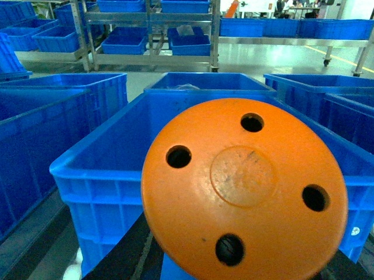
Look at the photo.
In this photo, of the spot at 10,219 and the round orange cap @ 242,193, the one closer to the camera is the round orange cap @ 242,193.
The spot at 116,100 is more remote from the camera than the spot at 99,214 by 27.2 in.
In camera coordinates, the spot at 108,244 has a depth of 9.0 in.
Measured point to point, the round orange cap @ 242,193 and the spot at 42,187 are 18.3 in apart.
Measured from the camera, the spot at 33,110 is 16.1 in away.
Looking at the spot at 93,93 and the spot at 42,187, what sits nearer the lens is the spot at 42,187.
